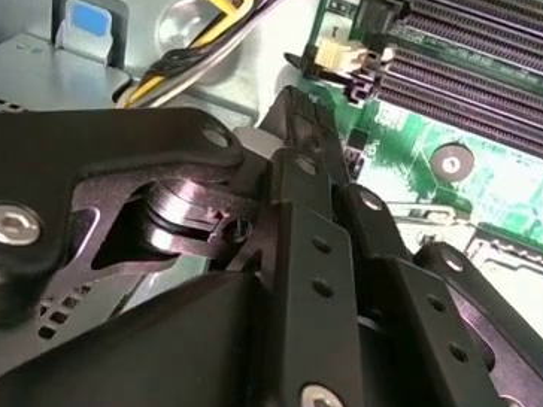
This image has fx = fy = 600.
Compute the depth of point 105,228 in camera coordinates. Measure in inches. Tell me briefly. Roughly 4.1 inches from the viewpoint.
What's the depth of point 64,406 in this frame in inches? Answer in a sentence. I'd say 2.3 inches.
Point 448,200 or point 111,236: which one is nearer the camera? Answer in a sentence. Point 111,236 is nearer.
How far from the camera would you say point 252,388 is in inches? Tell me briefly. Close to 2.8 inches.
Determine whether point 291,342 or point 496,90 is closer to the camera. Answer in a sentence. Point 291,342 is closest.
